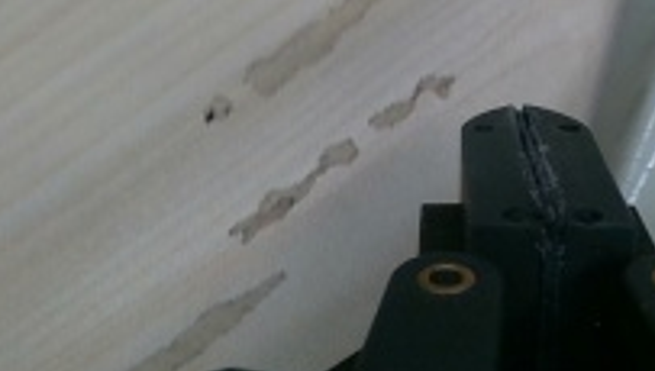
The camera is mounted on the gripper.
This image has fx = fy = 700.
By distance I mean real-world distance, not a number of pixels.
dist the spot at <385, 30> to the spot at <501, 172>?
6.6 centimeters.
Report the depth value at the spot at <634, 246>.
7.5 centimeters.
Find the real distance, not the image one, between the spot at <550, 4> and the spot at <14, 175>.
11.6 centimeters.
Tell me the distance between the spot at <227, 72> and the spot at <634, 246>.
9.9 centimeters.
Depth-wise, the spot at <501, 172> or the spot at <550, 4>: which comes first?
The spot at <501, 172>.
Range to the spot at <227, 72>?
15.2 centimeters.
